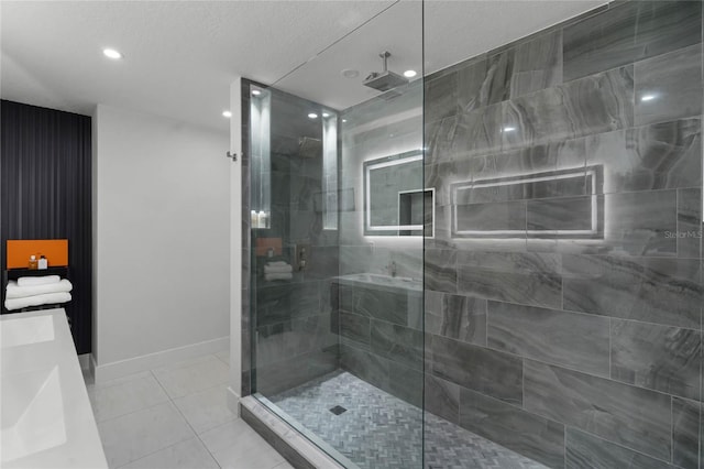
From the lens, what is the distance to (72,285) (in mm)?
3139

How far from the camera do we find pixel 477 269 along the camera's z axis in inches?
88.7

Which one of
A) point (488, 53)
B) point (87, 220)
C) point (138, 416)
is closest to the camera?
point (488, 53)

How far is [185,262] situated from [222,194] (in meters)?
0.83

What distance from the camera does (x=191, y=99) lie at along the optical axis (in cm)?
296

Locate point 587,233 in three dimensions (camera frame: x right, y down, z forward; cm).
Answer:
(122, 0, 180)

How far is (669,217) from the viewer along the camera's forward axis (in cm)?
157

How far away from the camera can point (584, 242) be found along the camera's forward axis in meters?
1.82

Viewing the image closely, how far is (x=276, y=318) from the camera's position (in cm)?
246

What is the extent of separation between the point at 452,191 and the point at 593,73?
972mm

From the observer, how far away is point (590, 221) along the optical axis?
5.89 ft

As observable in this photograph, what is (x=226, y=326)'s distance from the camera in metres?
3.89

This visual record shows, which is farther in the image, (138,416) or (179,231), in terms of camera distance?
(179,231)

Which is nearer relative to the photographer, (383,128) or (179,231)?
(383,128)

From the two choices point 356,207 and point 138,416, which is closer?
point 356,207

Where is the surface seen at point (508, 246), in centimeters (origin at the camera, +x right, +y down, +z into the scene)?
(95, 7, 211)

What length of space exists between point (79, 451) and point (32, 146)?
11.5 ft

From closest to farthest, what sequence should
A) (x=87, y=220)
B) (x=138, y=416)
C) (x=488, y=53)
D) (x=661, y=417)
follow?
1. (x=661, y=417)
2. (x=488, y=53)
3. (x=138, y=416)
4. (x=87, y=220)

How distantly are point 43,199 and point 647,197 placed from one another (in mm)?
4395

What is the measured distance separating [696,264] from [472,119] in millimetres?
1366

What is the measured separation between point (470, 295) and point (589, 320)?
662 mm

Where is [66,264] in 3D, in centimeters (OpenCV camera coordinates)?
(-259, 27, 315)

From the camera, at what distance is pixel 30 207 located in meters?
3.04
